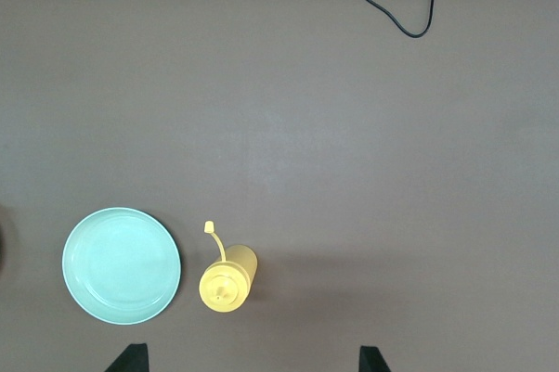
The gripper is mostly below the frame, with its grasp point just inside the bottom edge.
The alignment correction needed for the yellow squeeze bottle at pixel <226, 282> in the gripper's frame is 53 mm to the left and 43 mm down.
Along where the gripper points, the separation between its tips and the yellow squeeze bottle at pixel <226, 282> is 271 mm.
